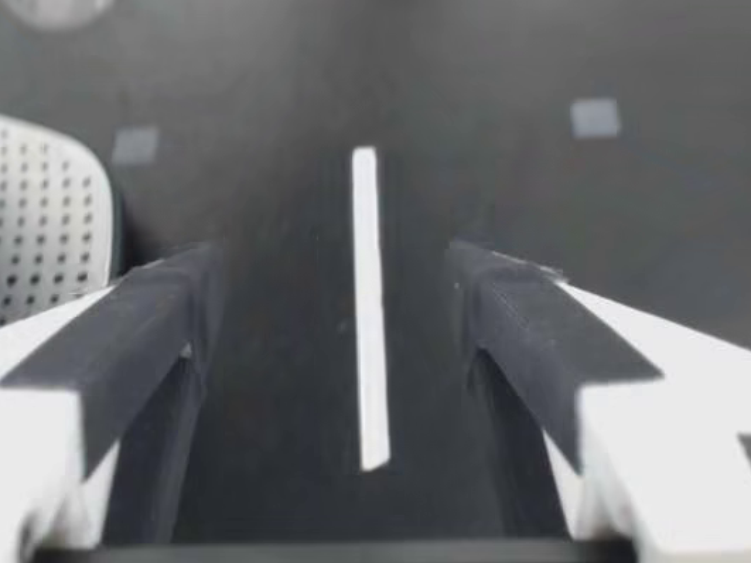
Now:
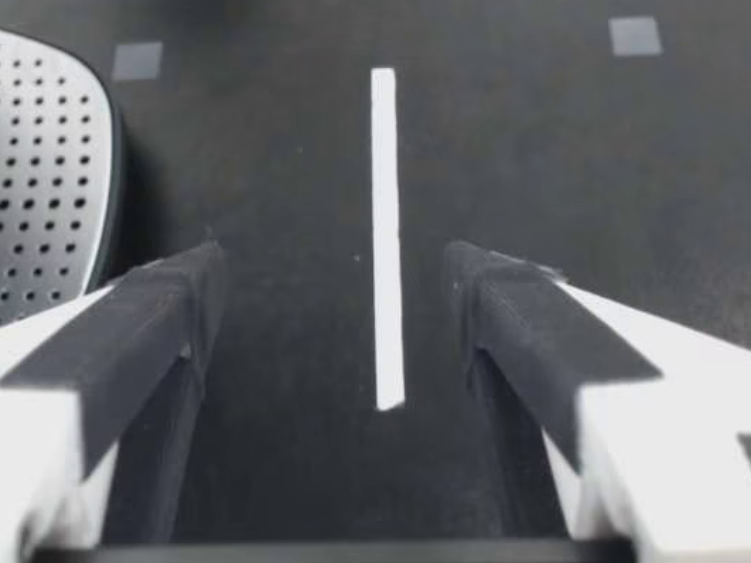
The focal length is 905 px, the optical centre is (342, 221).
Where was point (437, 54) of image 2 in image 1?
[412, 136]
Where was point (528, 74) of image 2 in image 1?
[496, 153]
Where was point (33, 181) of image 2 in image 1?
[39, 258]
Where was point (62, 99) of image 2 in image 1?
[66, 182]
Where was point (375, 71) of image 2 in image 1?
[356, 153]
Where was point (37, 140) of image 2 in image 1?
[42, 220]
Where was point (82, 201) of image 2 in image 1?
[85, 276]
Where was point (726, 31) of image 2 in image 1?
[675, 112]
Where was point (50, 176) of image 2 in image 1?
[54, 252]
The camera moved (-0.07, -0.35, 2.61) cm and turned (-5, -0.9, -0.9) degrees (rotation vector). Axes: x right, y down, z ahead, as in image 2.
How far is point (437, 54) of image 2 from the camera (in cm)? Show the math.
In image 1: (412, 136)
Lens distortion: small
With the camera's turn undone = (412, 136) rotated by (5, 0.9, 0.9) degrees = (429, 57)
Shift in x = 429 - 437 = -8 px, too small to triangulate
Depth by eye ≈ 36.3 cm
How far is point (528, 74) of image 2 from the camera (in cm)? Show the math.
In image 1: (496, 153)
Lens distortion: small
With the camera's turn undone = (496, 153) rotated by (5, 0.9, 0.9) degrees = (514, 75)
Shift in x = 514 - 528 = -14 px
Pixels from centre = 514 - 342 = 172 px
Depth = (focal length × move right - pixels from centre × move ahead) / shift = (905 × (-0.07) - 172 × 2.61) / (-14) = (-63.35 - 448.92) / (-14) = -512.27 / (-14) = 36.6 cm
